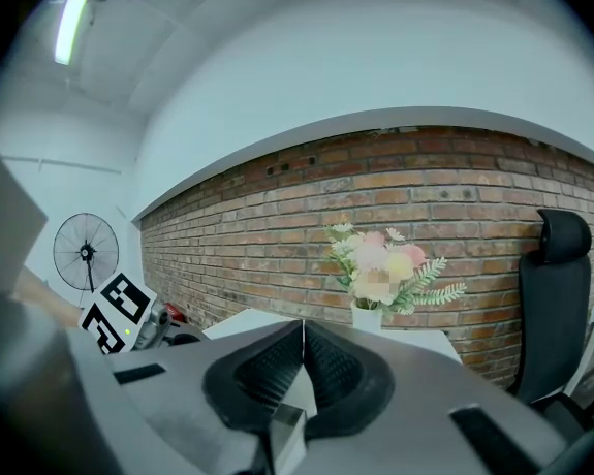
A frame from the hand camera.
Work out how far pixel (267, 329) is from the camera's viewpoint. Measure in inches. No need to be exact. 4 in
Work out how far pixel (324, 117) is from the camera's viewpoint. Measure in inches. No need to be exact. 15 in
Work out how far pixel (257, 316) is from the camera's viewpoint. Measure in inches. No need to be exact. 24 in
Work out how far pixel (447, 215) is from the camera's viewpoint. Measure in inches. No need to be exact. 14 in
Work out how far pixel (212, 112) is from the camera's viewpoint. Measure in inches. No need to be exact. 25 in
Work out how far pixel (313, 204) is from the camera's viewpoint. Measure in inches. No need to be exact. 22 in
